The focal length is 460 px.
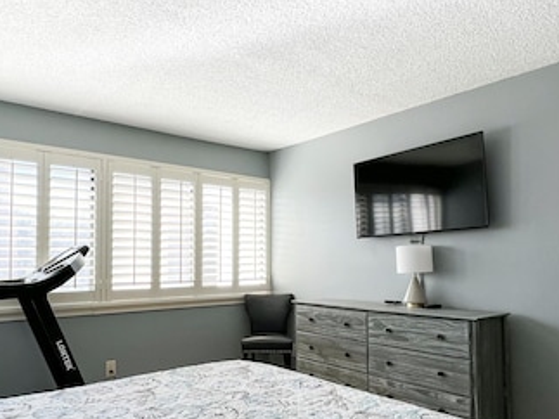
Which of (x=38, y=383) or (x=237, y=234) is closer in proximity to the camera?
(x=38, y=383)

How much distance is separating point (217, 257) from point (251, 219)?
1.96 feet

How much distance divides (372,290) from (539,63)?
6.68ft

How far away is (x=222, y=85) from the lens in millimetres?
3270

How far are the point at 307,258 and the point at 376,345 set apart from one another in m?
1.49

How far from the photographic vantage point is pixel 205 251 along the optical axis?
177 inches

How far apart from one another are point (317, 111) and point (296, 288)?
181 cm

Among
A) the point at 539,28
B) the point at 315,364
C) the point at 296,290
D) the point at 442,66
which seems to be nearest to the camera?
the point at 539,28

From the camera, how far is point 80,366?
140 inches

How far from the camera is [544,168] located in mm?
3034

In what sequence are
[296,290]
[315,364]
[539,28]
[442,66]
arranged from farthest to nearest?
[296,290] > [315,364] > [442,66] > [539,28]

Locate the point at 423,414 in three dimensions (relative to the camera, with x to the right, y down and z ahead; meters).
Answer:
(0.50, 0.72, 1.56)

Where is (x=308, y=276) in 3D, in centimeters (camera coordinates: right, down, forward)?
(29, 68, 458)

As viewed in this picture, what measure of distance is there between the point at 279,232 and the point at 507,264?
93.4 inches

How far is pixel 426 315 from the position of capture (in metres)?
2.99

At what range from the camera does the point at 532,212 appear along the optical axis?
307 cm

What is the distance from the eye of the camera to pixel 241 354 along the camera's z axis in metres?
4.40

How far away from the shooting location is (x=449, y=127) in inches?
140

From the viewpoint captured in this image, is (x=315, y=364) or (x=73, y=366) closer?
(x=73, y=366)

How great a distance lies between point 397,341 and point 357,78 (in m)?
1.80

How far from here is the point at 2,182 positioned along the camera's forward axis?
3.38 meters

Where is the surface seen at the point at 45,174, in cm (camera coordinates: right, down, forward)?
(-182, -26, 359)
